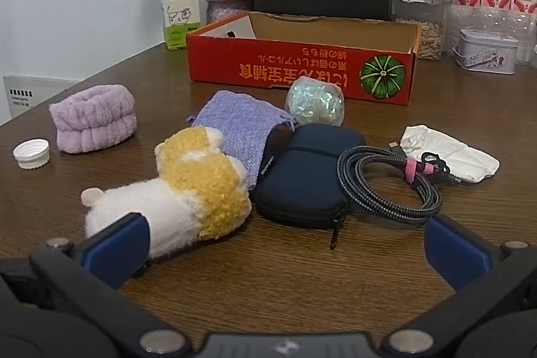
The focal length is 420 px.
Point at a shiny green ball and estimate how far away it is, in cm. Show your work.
Position in the image: (316, 99)
Edges: (286, 99), (344, 102)
Size in pixels = sqrt((344 - 286)**2 + (102 - 99)**2) = 58 px
Actual size ~ 6.0 cm
Depth = focal length * actual size / size in pixels = 420 * 6.0 / 58 = 43.4 cm
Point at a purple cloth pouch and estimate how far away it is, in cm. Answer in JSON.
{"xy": [240, 125], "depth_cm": 37.5}
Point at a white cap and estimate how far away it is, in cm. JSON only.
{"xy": [33, 153], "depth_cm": 37.5}
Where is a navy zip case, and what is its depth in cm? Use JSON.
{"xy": [307, 173], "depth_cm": 33.2}
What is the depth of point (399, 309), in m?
0.233
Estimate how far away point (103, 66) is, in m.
1.091
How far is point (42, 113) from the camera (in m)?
0.518
